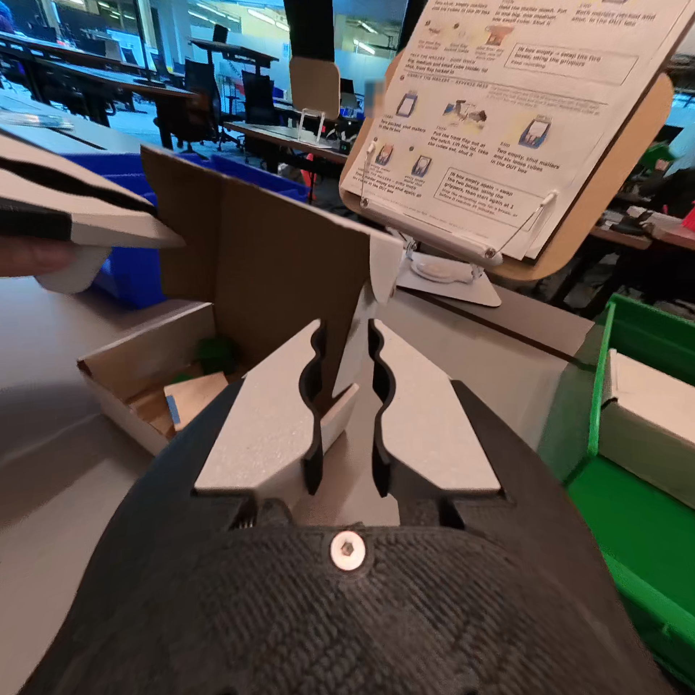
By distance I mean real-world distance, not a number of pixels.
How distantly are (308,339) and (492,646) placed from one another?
9.2 cm

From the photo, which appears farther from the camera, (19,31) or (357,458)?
(19,31)

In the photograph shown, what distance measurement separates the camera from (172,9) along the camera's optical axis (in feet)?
15.249

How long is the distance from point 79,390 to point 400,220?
0.389 metres

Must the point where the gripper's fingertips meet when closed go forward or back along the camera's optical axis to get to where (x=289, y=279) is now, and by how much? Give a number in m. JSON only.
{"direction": "forward", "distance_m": 0.040}

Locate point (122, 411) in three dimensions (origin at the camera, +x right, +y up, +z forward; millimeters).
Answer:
(-142, -40, 184)

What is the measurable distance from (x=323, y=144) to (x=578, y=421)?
214.7 centimetres

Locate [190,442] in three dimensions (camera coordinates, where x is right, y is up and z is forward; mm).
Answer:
(-39, -24, 73)

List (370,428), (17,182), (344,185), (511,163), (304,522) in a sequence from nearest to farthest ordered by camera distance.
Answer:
(17,182) < (304,522) < (370,428) < (511,163) < (344,185)

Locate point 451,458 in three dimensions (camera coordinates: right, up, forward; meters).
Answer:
(0.025, -0.026, 0.069)

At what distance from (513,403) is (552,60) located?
0.391 metres

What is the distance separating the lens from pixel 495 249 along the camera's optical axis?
348 millimetres

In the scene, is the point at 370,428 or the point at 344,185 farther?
the point at 344,185

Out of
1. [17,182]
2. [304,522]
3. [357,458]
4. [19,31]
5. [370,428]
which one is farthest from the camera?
[19,31]

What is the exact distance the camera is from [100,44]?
3.319 meters

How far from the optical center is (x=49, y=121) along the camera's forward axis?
32.05 inches

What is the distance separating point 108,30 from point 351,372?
24.032ft

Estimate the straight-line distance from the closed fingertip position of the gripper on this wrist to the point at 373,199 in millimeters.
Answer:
344

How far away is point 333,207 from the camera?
322.5 cm

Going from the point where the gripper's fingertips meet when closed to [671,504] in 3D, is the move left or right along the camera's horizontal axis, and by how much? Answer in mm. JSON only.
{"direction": "right", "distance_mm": 271}

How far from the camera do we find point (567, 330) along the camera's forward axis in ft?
1.511

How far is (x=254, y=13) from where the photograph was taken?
4.859m

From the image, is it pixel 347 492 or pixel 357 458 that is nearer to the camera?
pixel 347 492

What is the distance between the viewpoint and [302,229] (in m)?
0.172

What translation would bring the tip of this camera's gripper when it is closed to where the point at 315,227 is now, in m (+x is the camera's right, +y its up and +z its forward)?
(-0.018, 0.053, 0.013)

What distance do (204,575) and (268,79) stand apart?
513.4 cm

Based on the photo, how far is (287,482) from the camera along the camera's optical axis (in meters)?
0.068
